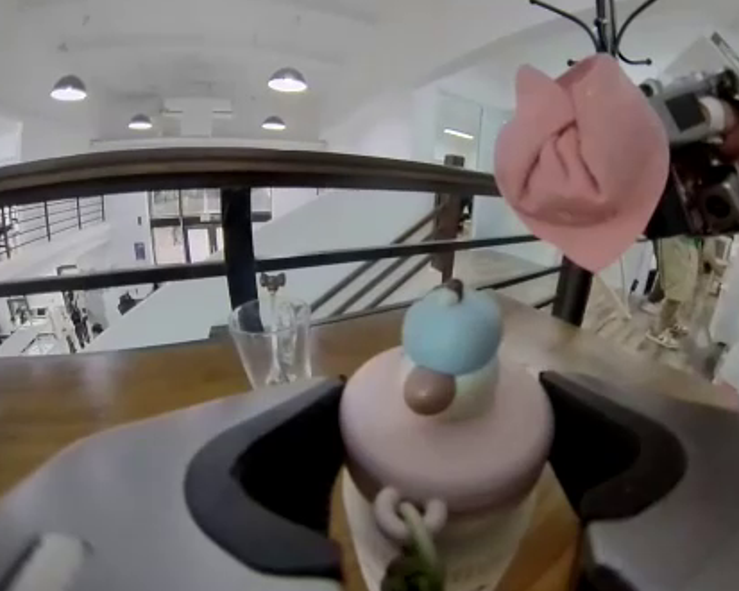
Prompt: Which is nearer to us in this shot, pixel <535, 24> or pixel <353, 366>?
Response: pixel <353, 366>

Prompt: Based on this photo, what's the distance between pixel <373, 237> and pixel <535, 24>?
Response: 205.3 cm

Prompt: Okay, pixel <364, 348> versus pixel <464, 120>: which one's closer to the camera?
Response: pixel <364, 348>

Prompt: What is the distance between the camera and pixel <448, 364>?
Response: 8.3 cm

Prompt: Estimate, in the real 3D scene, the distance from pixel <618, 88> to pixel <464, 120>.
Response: 425.9 cm

